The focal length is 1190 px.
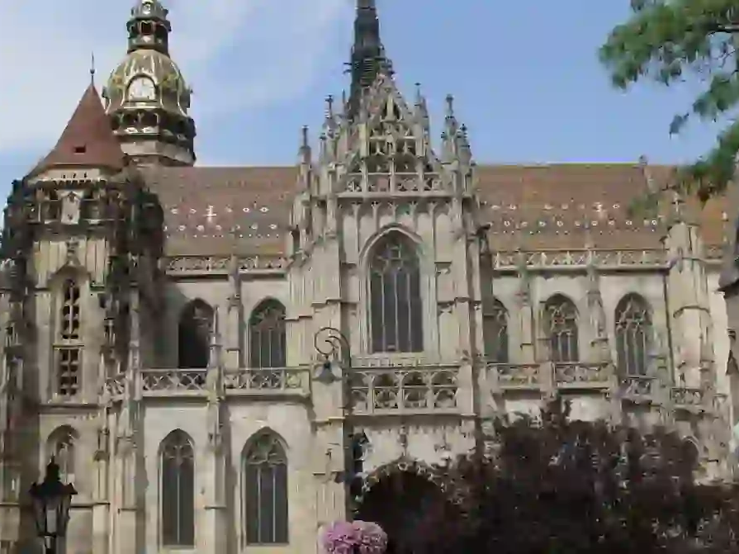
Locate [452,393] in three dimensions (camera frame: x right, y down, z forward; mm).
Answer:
(2509, 3502, 35823)

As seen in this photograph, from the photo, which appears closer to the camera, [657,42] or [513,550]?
[657,42]

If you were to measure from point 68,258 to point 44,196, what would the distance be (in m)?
2.79

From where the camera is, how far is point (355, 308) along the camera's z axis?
37898 mm

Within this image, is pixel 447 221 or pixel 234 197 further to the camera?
pixel 234 197

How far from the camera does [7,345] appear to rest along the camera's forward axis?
4315 centimetres

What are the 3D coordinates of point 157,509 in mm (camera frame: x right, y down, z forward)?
(-6302, 6894, 35608)

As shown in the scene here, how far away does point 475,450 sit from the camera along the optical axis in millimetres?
21802

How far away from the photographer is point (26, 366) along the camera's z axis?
43547 mm

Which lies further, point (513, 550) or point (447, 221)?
point (447, 221)

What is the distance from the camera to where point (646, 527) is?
17.9m

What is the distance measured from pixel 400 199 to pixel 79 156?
15.6m

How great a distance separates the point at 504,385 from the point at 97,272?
17139 mm

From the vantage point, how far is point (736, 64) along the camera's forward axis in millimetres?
12523

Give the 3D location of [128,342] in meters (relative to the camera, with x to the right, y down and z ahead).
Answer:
(-8.44, 2.29, 42.01)

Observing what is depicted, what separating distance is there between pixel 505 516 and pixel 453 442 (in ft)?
54.9

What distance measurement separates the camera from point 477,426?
3499cm

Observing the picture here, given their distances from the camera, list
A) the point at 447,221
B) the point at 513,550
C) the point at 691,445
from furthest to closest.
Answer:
the point at 447,221 > the point at 691,445 > the point at 513,550

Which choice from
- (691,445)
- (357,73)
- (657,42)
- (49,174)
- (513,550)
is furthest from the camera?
(357,73)

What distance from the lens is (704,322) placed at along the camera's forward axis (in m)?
43.9

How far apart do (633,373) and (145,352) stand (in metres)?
18.1

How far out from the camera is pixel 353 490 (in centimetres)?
2176

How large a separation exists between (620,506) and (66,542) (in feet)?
89.8
